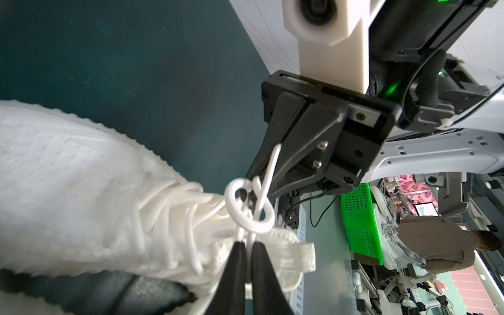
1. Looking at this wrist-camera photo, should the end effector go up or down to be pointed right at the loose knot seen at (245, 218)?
up
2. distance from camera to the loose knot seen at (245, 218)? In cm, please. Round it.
9
